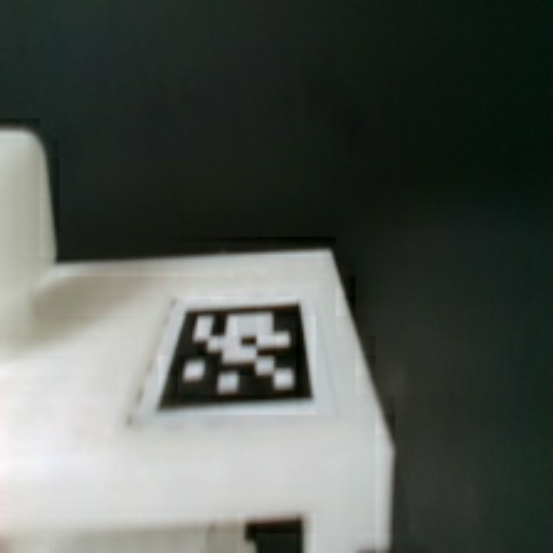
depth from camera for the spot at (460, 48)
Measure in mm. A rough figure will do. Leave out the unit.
89
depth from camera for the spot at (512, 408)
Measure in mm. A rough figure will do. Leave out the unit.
104
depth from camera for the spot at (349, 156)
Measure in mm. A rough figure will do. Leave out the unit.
94
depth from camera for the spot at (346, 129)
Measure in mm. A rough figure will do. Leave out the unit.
93
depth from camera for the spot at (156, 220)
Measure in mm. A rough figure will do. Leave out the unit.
99
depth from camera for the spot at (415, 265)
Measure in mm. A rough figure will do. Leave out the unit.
99
